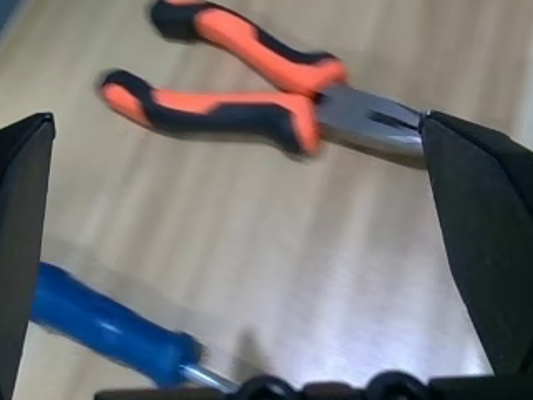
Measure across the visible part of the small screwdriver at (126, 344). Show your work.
True size ≈ 1.7 cm
Endpoints: (118, 362), (142, 316)
Apparent size = sqrt((142 - 118)^2 + (362 - 316)^2) = 52 px
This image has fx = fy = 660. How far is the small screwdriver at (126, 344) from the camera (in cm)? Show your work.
Distance = focal length * true size / apparent size = 660 * 1.7 / 52 = 21.6 cm
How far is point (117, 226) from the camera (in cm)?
26.6
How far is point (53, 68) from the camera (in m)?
0.321
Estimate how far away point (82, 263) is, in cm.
26.2
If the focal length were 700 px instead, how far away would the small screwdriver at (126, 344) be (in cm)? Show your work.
Distance = focal length * true size / apparent size = 700 * 1.7 / 52 = 22.9 cm
